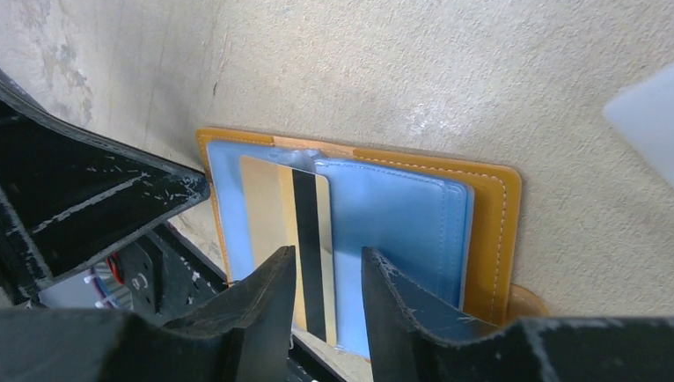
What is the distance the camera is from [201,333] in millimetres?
66

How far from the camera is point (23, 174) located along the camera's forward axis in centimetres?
14.0

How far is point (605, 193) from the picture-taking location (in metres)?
0.103

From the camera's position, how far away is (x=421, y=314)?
0.080 metres

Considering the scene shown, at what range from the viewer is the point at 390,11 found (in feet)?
0.397

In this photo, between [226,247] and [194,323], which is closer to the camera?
[194,323]

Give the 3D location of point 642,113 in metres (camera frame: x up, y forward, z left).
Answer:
(0.019, 0.092, -0.074)

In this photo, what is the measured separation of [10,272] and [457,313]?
15.2 cm

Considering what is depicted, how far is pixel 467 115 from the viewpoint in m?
0.117

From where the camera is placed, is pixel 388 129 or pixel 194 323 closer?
pixel 194 323

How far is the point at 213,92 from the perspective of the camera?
18.8 cm

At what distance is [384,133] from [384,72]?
0.021 meters

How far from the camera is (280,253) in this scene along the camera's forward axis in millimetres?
129

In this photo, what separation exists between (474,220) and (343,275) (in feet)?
0.203

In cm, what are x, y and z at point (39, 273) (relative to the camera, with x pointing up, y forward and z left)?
(-3.1, 14.0, 11.2)

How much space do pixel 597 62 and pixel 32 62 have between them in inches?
16.15

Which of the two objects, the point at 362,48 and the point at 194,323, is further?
the point at 362,48

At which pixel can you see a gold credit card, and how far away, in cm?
(282, 212), 17.3 cm
